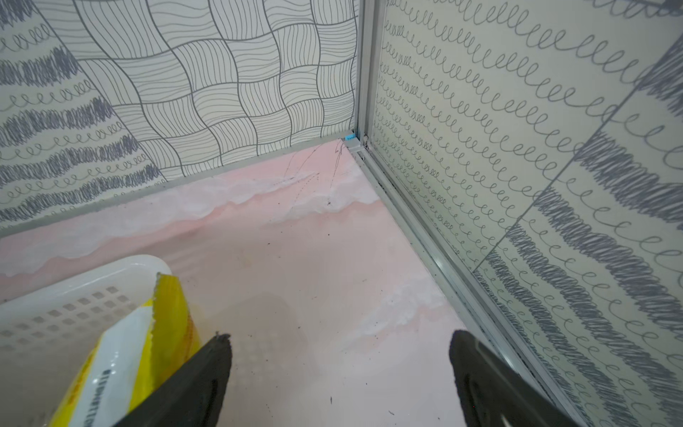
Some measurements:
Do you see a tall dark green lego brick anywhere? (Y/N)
N

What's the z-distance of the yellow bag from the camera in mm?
101 mm

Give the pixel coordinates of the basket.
[74, 292]

